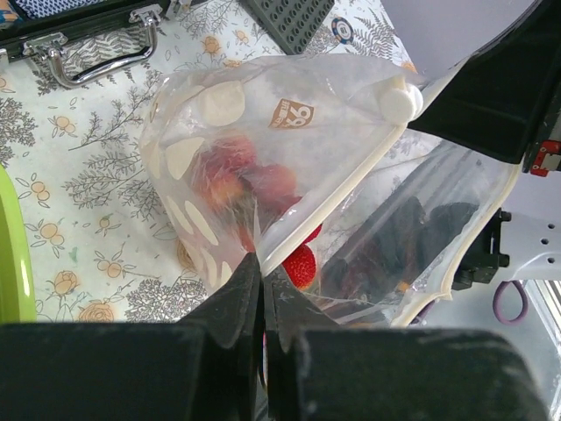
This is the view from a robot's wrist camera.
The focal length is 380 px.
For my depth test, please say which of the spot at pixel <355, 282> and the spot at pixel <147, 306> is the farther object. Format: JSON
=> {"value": "spot at pixel <355, 282>"}
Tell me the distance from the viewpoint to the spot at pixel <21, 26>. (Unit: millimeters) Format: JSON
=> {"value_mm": 272}
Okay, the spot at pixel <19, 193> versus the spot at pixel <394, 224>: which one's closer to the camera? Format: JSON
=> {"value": "spot at pixel <19, 193>"}
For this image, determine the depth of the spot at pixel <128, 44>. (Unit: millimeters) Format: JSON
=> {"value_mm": 359}
